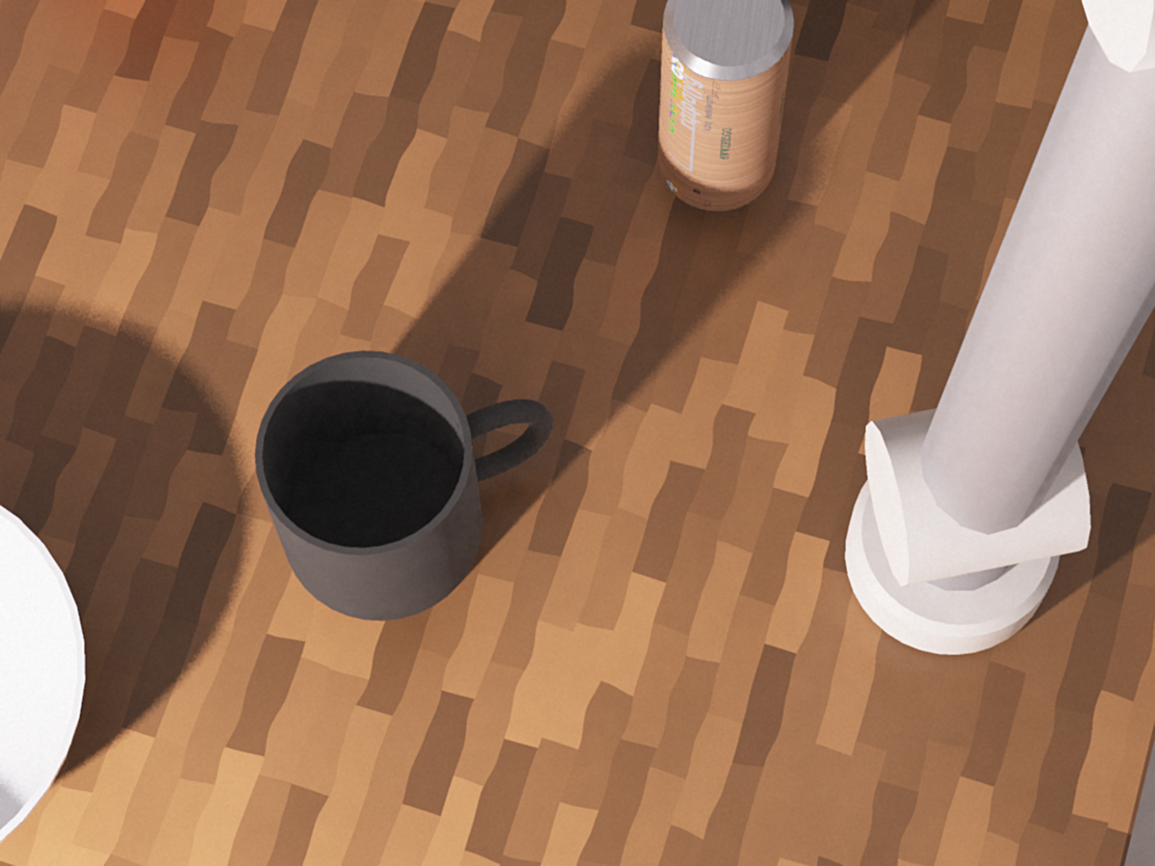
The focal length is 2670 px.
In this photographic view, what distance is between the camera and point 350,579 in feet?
3.551

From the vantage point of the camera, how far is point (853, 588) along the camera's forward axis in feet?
3.722

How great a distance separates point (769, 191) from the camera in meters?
1.204

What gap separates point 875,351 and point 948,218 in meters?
0.073

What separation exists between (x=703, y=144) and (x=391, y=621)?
0.794ft

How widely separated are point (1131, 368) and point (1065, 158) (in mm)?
463

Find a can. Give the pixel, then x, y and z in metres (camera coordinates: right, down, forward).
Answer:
(722, 98), at (0.059, -0.137, 1.093)

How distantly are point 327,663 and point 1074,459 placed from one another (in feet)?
1.073

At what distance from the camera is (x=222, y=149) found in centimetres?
121.4

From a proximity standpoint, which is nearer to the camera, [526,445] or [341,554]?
[341,554]

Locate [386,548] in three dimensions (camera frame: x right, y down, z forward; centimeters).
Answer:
(-7.5, 4.6, 105.0)

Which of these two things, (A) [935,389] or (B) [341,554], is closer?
(B) [341,554]

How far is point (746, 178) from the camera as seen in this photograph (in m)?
1.170

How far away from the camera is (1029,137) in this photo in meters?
1.211

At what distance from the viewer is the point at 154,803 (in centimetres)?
111.1

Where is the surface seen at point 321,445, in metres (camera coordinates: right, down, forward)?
(-0.110, 0.006, 1.150)

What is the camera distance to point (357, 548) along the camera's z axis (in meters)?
1.050

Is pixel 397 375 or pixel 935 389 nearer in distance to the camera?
pixel 397 375
